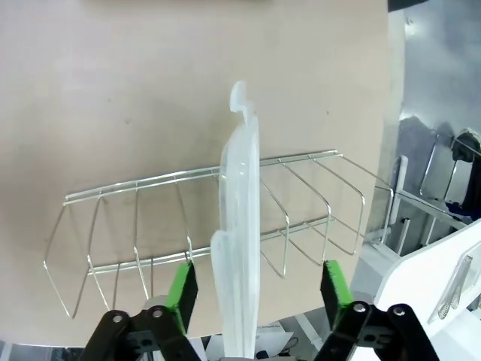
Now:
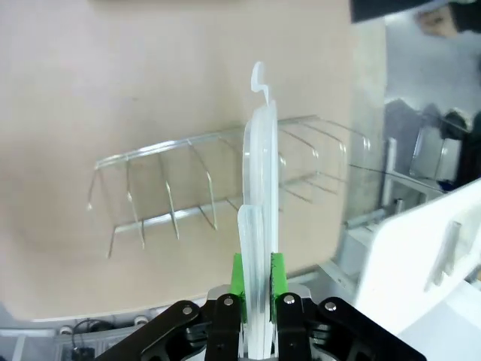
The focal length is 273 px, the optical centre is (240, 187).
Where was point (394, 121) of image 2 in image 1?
[407, 138]
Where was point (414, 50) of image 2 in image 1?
[432, 65]
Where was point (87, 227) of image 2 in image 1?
[58, 265]
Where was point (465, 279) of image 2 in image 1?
[468, 308]
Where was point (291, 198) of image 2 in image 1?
[296, 244]
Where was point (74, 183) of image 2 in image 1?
[41, 217]
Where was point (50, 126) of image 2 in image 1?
[13, 150]
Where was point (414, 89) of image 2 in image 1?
[430, 107]
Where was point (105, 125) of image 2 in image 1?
[74, 153]
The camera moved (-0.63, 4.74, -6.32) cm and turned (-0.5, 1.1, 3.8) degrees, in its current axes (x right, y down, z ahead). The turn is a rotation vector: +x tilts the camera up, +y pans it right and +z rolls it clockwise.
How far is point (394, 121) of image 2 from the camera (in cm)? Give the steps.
Same point in image 1: (407, 138)
Lens distortion: too large to triangulate
Estimated depth ~ 162.3 cm
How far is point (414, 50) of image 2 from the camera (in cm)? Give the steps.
Same point in image 1: (432, 65)
Lens distortion: too large to triangulate
Estimated depth ~ 150.9 cm
